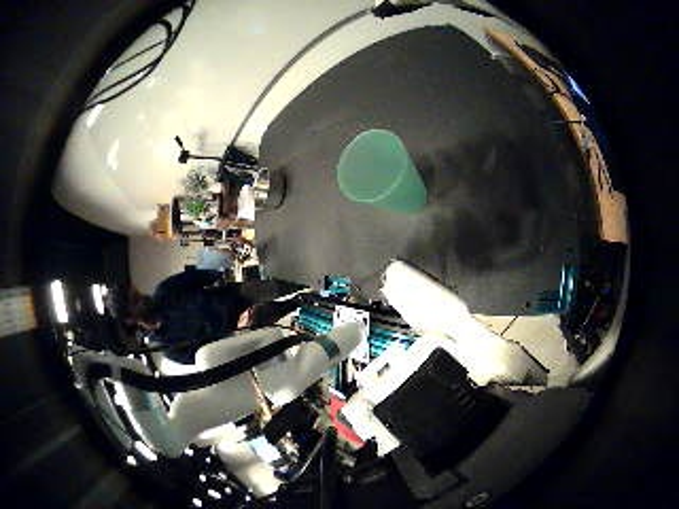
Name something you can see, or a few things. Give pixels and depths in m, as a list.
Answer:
- teal-green plastic cup (380, 170): 0.250 m
- small metallic cylinder (272, 189): 0.568 m

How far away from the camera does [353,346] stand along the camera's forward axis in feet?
1.458

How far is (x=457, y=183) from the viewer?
0.248 meters

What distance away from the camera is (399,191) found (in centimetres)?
17.3

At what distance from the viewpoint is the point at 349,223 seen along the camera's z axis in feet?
1.400

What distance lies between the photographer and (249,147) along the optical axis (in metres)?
1.075

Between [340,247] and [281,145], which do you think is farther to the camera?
[281,145]

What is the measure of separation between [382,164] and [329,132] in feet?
1.154

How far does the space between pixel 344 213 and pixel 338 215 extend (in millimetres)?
23

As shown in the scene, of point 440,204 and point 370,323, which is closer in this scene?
point 440,204

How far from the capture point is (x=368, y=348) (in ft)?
1.599

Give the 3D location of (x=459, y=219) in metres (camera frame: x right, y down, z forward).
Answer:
(0.219, -0.057, 0.253)

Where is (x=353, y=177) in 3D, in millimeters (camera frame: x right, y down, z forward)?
(20, -108, 225)

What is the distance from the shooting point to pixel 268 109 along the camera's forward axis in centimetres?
71.1

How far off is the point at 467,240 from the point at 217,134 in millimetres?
1469

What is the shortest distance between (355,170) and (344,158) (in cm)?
2.7

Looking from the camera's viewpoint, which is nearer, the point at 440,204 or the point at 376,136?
the point at 376,136

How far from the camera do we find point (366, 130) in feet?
1.222
